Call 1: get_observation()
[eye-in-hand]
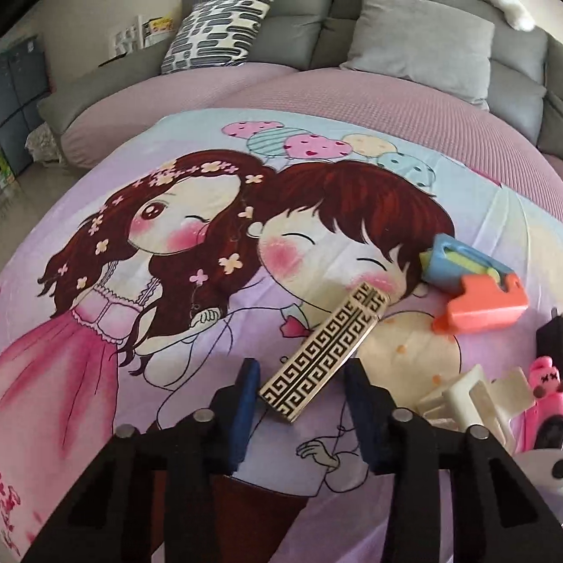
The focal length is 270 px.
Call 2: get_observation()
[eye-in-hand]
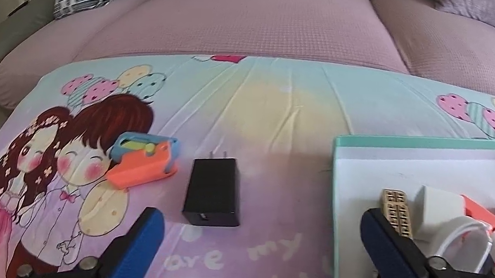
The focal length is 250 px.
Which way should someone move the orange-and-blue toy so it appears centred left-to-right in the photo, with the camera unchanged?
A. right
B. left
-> A
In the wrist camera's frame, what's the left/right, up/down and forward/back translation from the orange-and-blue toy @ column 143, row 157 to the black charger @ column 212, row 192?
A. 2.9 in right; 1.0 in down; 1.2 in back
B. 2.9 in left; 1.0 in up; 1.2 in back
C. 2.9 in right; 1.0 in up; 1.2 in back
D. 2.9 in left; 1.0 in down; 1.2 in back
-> A
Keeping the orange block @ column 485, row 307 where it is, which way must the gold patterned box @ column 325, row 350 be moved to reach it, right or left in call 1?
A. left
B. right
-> B
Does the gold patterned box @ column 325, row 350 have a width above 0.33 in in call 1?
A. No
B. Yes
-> B
